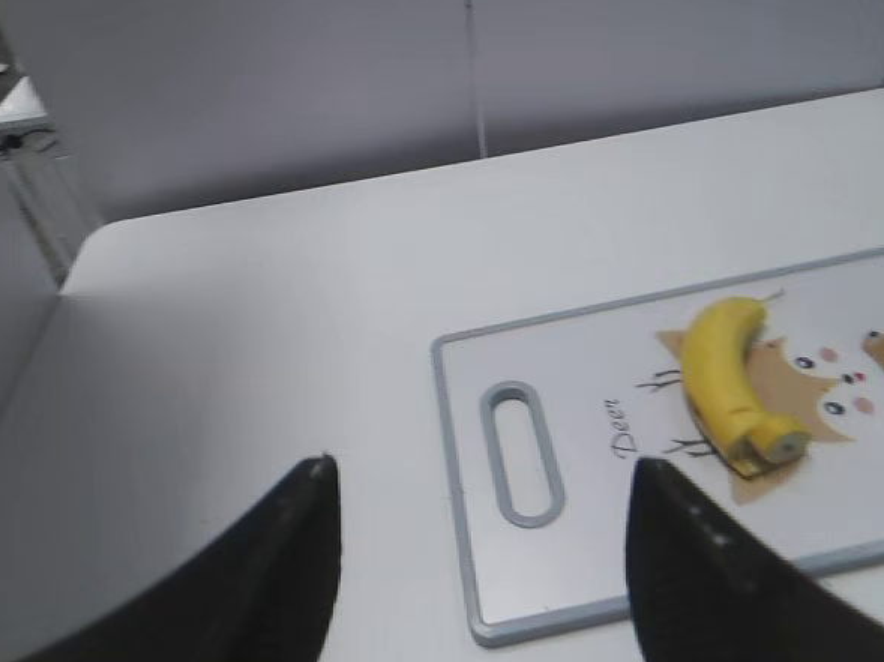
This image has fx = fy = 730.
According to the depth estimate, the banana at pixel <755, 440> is 0.420 m from the camera.
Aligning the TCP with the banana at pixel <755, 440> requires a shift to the right.
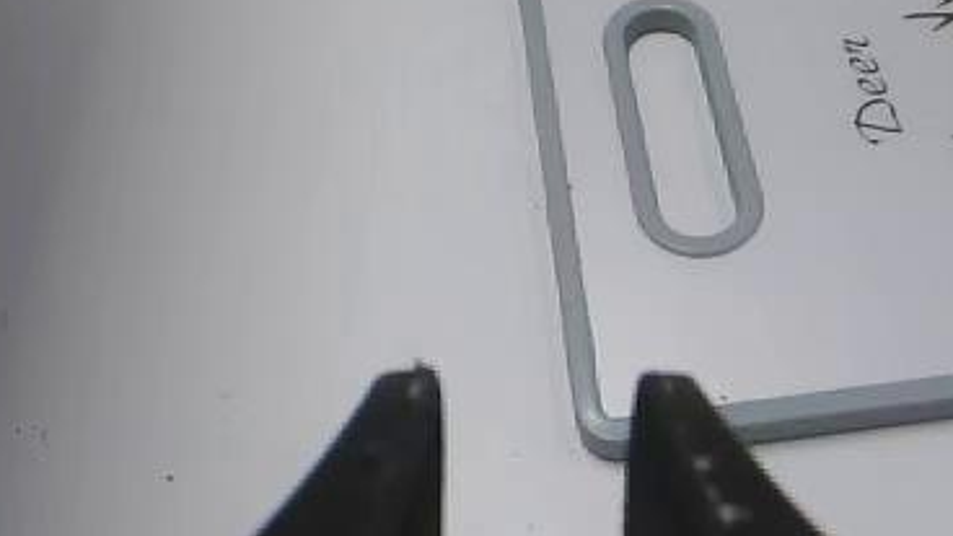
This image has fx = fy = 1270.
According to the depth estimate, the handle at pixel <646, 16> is 0.449 m from the camera.
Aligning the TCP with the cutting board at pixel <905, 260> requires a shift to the right.
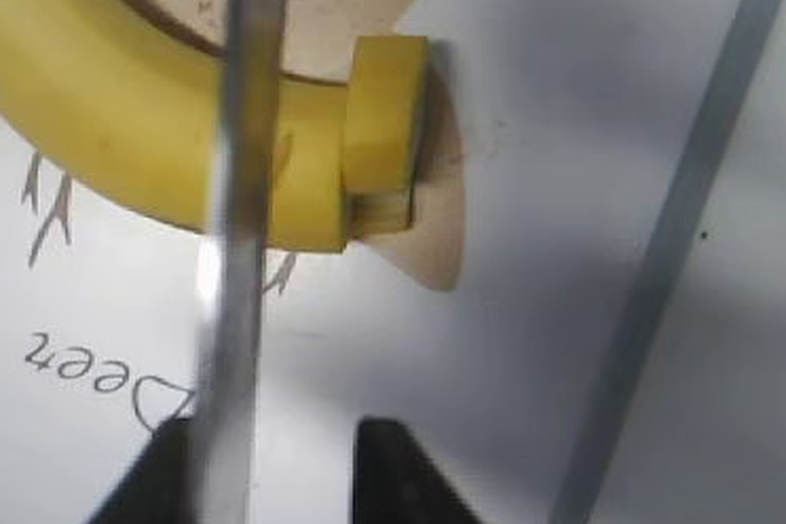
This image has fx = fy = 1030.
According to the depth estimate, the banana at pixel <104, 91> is 0.211 m from the camera.
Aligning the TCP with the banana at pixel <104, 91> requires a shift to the left.
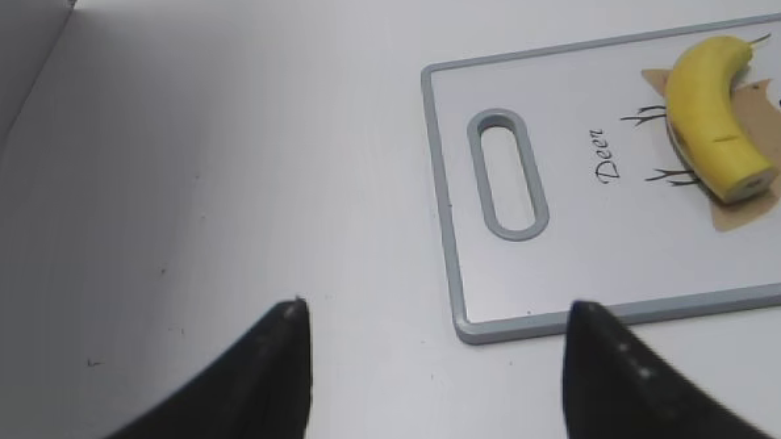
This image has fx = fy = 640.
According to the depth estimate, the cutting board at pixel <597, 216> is 0.391 m from the camera.
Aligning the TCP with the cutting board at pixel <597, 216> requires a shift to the right.
